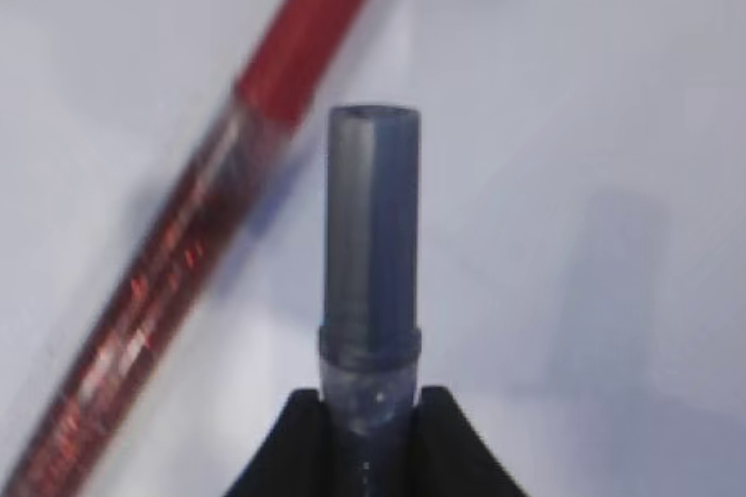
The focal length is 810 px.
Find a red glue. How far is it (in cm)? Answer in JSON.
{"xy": [172, 316], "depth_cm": 16.5}
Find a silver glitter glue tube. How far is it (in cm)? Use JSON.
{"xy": [373, 232], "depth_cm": 9.7}
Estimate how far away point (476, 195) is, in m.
0.17
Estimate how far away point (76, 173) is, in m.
0.17
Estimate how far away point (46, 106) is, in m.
0.17
